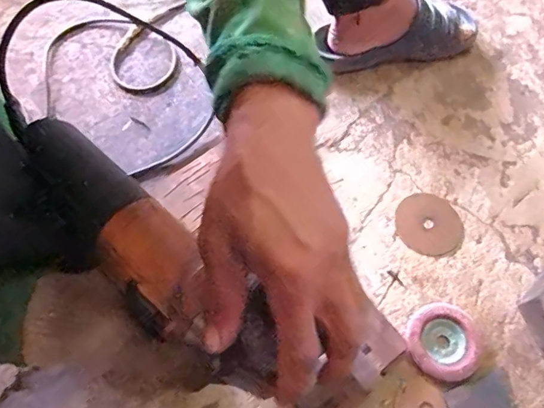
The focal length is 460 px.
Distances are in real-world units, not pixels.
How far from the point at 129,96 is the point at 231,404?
0.446 meters

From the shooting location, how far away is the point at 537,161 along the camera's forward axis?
637 mm

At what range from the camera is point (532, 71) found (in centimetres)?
70.1

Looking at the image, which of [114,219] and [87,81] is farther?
[87,81]

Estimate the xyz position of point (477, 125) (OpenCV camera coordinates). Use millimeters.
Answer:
(302, -115, 661)

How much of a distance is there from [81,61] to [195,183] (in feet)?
0.923

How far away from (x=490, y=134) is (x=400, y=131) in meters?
0.130

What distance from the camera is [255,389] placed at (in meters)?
0.284

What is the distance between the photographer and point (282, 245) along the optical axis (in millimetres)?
235

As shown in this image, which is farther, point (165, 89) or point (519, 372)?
point (165, 89)

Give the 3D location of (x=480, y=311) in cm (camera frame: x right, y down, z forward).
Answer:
(24.9, 12.8, 53.9)

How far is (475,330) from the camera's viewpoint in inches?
20.74

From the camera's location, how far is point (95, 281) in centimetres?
31.9

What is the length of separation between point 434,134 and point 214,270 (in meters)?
0.501

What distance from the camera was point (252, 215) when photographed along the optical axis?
0.238m

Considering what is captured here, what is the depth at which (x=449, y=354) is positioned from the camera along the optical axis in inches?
20.31

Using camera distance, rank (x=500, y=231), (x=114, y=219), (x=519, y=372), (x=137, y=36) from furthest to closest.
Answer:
(x=137, y=36) → (x=500, y=231) → (x=519, y=372) → (x=114, y=219)

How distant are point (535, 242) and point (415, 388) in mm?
255

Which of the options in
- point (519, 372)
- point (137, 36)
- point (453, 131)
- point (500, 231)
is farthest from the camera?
point (137, 36)

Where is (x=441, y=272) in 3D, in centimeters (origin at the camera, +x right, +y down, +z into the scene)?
(21.2, 8.6, 56.7)

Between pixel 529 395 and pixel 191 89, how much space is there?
0.581 m

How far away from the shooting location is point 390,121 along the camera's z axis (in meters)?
0.671
